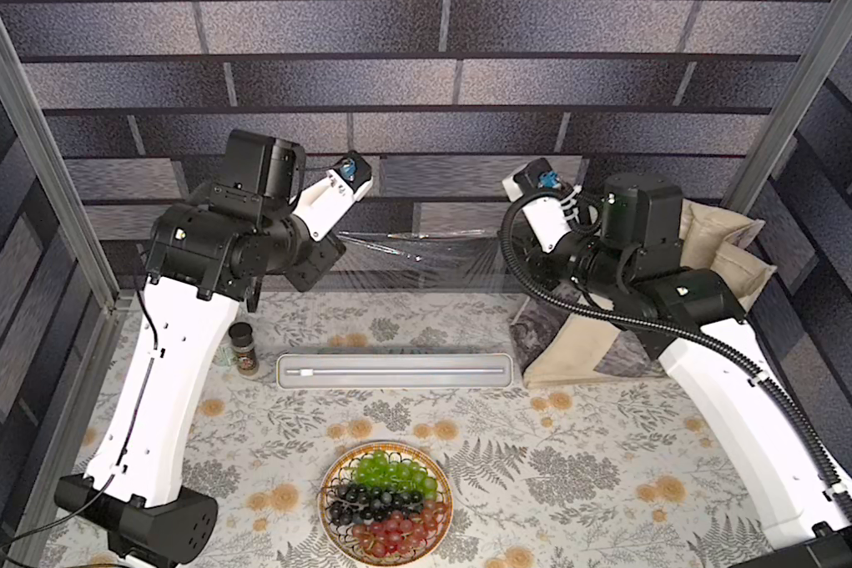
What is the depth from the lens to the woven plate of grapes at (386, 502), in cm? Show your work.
Edge pixels: (341, 457), (432, 548)
Actual size ~ 19.7 cm
Size in the image = sqrt((432 - 341)**2 + (548 - 457)**2) = 129 px
Focal length ~ 610 px
Depth = focal length * actual size / size in the image = 610 * 19.7 / 129 = 93.2 cm
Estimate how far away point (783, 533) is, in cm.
45.5
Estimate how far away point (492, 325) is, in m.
1.18
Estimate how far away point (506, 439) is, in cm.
101.6
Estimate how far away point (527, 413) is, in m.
1.05
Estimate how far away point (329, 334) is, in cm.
116.9
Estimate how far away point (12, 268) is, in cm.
94.9
